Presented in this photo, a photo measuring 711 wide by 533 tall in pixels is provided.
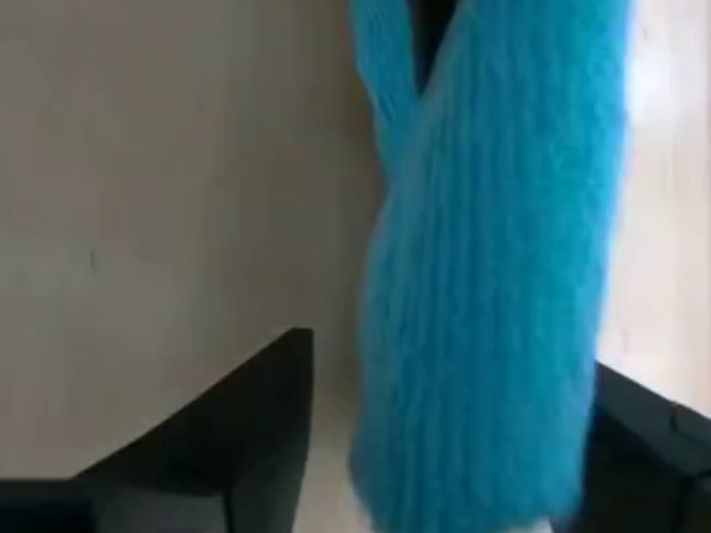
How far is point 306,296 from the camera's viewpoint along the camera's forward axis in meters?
0.124

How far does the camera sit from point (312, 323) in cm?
12.4

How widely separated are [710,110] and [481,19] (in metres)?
0.172

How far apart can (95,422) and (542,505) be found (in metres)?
0.073

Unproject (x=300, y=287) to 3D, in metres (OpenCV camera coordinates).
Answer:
(-0.011, 0.004, 0.123)

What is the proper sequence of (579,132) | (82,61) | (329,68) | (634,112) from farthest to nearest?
(634,112) → (329,68) → (82,61) → (579,132)

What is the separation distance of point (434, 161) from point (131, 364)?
6.7cm

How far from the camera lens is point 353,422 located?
4.94 inches

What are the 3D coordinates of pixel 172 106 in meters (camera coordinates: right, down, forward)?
(-0.035, -0.030, 0.115)

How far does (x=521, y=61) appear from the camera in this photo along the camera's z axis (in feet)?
0.218

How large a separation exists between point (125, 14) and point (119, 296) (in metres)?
0.053

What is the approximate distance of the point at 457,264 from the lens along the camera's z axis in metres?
0.068

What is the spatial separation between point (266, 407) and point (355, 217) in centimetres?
6.1

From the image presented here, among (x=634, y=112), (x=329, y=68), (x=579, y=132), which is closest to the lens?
(x=579, y=132)

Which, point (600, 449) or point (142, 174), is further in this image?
point (142, 174)

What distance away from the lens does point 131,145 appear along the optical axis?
0.364ft

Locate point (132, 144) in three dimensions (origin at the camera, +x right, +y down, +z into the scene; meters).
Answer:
(-0.040, -0.022, 0.111)

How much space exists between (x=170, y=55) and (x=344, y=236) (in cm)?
4.9

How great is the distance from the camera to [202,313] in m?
0.114

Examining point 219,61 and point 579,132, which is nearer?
point 579,132

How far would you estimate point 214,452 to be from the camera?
2.52 inches

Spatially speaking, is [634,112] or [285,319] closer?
[285,319]

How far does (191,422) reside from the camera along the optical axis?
0.070 metres
